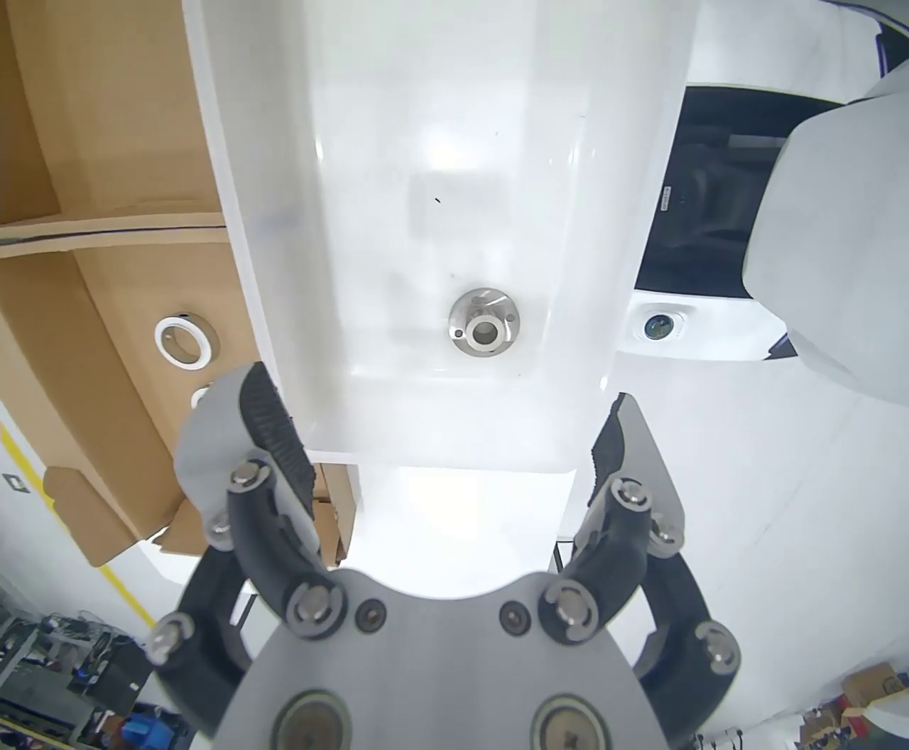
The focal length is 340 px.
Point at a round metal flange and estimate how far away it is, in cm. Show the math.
Pixel: (484, 321)
Opposite edges: (449, 322), (519, 322)
Apparent size = 519 - 449 = 70 px
Real size ≈ 5.5 cm
Depth = focal length × real size / apparent size = 340 × 5.5 / 70 = 26.7 cm
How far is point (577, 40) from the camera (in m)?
0.185
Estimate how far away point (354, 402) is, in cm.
31.3
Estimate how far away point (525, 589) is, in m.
0.062
